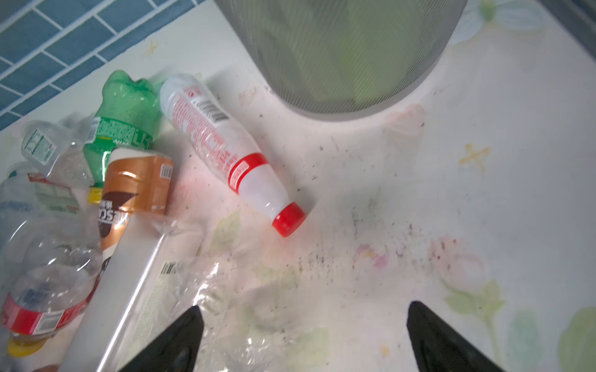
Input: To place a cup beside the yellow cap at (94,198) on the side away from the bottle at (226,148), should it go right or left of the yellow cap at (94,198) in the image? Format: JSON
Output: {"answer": "left"}
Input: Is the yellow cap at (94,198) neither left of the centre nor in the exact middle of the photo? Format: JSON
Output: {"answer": "no"}
